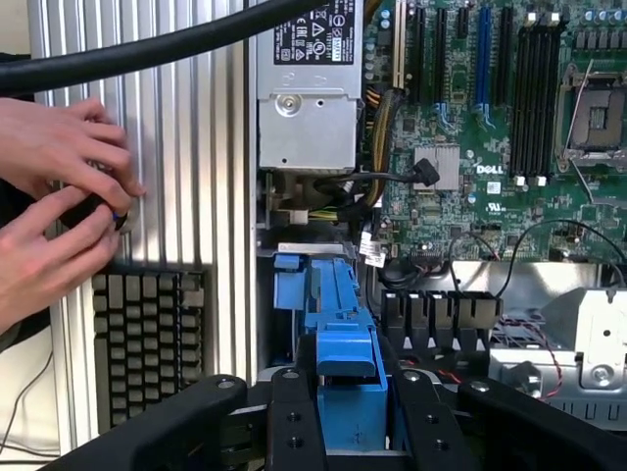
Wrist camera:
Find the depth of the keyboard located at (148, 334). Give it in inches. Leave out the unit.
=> 16.5
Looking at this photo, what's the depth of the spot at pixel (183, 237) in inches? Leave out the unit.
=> 17.1
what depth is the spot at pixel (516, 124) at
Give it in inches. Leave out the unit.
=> 14.9
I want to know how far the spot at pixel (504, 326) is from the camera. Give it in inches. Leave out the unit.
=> 15.2
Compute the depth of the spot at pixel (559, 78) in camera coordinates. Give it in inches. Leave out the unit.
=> 14.6
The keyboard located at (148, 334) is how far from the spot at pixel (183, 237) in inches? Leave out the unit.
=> 4.4
